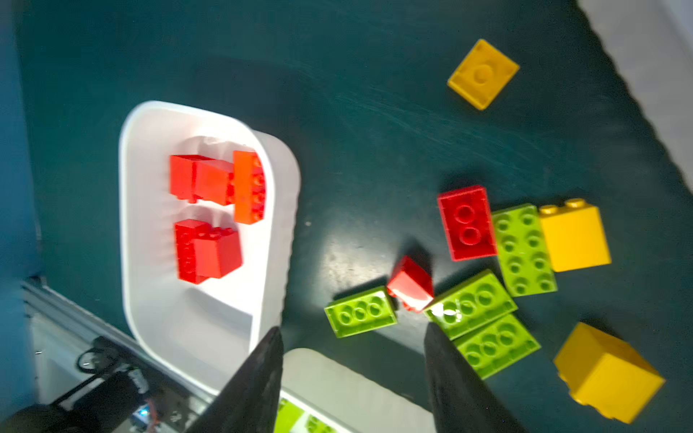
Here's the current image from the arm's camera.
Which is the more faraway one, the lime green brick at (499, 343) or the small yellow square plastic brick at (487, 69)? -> lime green brick
